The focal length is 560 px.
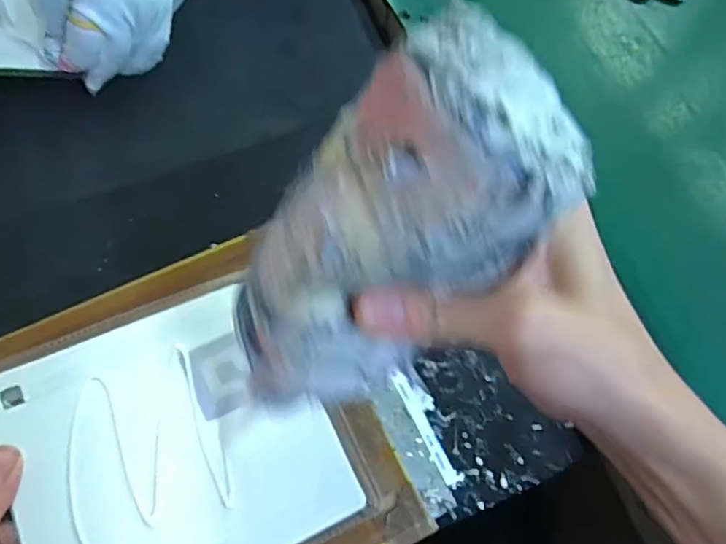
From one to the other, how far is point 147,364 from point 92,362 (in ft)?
0.097

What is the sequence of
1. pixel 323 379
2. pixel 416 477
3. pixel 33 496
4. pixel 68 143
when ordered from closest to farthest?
pixel 323 379 < pixel 33 496 < pixel 416 477 < pixel 68 143

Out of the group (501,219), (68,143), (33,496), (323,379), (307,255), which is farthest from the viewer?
(68,143)

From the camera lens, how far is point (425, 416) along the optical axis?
370 mm

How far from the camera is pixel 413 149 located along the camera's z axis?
149 millimetres

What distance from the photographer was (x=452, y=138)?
143 mm

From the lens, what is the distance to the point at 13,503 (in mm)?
275

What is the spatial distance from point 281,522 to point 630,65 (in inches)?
16.98

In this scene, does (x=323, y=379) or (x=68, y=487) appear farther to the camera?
(x=68, y=487)

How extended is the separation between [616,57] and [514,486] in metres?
0.349

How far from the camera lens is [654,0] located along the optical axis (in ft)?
1.572

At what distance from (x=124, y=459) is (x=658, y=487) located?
0.819 ft

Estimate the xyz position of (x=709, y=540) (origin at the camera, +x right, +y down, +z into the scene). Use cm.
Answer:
(13.7, 10.6, 22.0)

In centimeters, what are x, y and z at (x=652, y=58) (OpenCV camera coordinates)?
(23.9, -17.6, 45.3)

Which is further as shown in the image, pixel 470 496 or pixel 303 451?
pixel 470 496

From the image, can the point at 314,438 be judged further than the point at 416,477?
No

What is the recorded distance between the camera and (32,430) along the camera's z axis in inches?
11.33

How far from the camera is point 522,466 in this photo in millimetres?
360

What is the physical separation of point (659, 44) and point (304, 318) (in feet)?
1.406

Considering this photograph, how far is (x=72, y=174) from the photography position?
419 millimetres

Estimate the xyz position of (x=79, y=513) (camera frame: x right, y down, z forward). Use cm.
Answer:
(-14.0, 12.0, 27.8)

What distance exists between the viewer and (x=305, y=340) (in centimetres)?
19.5

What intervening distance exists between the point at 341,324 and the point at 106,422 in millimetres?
174
